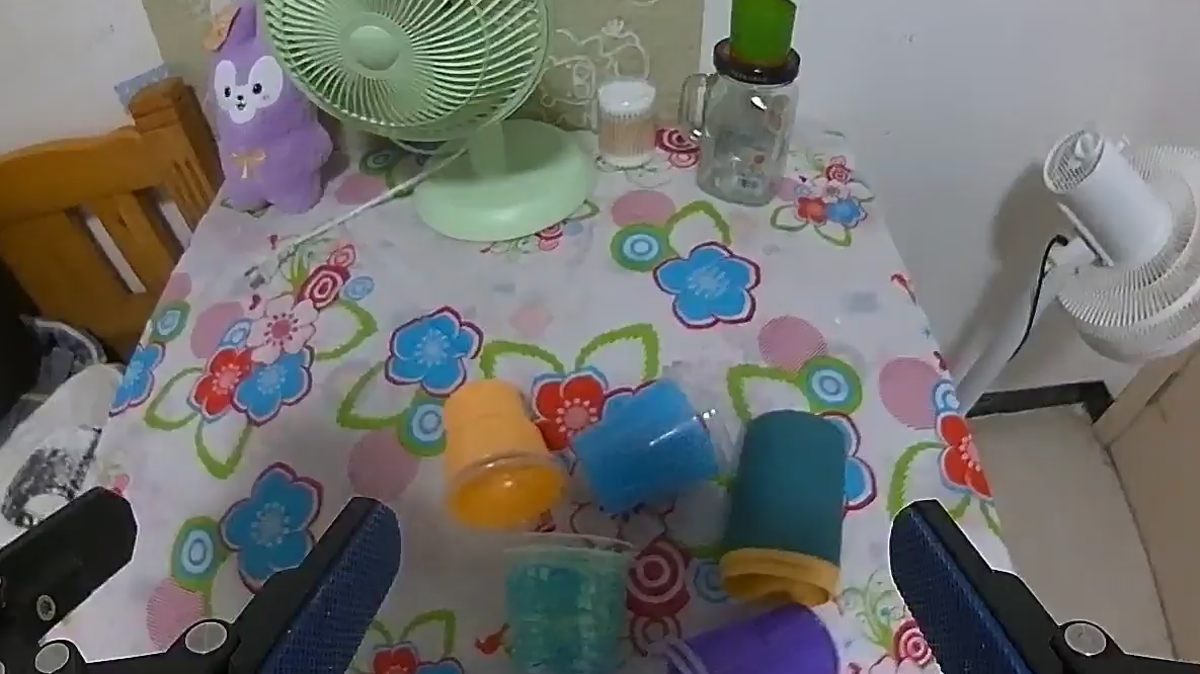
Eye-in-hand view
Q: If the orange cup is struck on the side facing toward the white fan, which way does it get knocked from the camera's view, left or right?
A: left
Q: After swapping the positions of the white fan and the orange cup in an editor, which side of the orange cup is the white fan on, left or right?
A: left
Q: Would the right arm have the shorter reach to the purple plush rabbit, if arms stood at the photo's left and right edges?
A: no
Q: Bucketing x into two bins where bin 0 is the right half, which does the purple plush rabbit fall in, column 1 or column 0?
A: column 1
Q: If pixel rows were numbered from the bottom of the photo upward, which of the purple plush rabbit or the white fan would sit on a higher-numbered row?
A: the purple plush rabbit
